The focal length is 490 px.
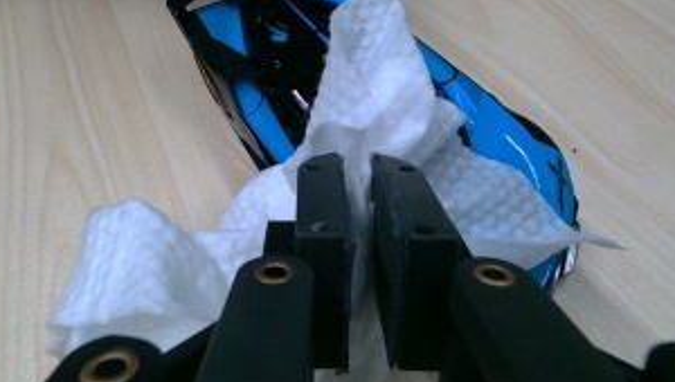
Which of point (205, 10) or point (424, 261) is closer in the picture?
point (424, 261)

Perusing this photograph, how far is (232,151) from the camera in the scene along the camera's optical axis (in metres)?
0.17

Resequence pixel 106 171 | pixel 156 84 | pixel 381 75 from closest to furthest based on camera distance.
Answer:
pixel 381 75
pixel 106 171
pixel 156 84

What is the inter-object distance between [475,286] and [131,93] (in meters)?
0.16

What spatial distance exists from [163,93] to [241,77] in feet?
0.15

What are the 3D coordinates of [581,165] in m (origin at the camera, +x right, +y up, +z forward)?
(0.074, 0.008, 0.153)

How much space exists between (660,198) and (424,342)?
10.8 cm

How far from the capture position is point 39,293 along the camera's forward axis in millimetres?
139

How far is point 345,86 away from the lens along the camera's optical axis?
10.0 cm

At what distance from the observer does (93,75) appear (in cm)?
19.3

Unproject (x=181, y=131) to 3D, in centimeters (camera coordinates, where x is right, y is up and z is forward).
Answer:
(-5.6, 2.1, 17.2)

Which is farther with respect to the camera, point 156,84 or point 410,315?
point 156,84

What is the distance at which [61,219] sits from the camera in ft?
0.50

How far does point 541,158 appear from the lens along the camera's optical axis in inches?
4.06

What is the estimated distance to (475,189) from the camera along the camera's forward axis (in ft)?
0.32

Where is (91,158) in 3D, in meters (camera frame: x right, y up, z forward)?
(-0.087, 0.011, 0.167)

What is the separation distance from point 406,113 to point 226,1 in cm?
10.3

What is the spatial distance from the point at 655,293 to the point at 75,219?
0.548 ft

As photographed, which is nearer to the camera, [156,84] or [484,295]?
[484,295]

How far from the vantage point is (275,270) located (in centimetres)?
6.9

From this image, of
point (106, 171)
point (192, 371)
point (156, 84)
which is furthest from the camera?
point (156, 84)

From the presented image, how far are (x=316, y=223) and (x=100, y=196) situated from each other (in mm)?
113

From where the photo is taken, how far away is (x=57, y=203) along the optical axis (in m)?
0.16
